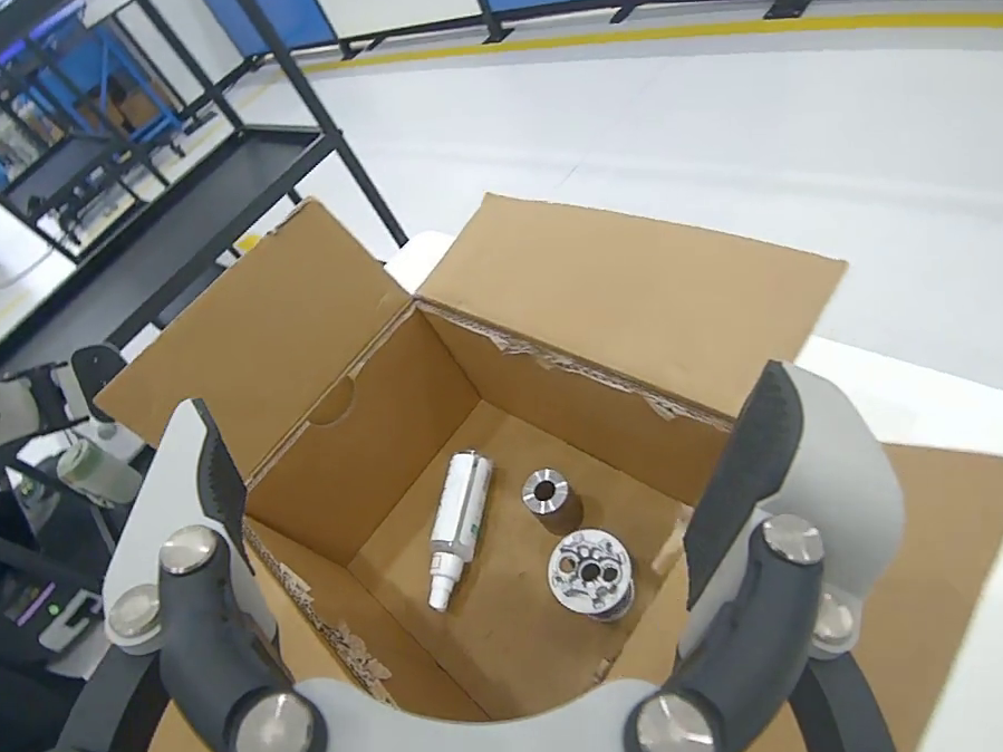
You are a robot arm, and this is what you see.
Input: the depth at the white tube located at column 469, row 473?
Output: 47.0 centimetres.
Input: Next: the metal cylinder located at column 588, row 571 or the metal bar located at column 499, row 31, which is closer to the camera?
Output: The metal cylinder.
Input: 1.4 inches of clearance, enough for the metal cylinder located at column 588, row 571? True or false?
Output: False.
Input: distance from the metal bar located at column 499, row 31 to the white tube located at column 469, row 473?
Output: 292.6 centimetres.
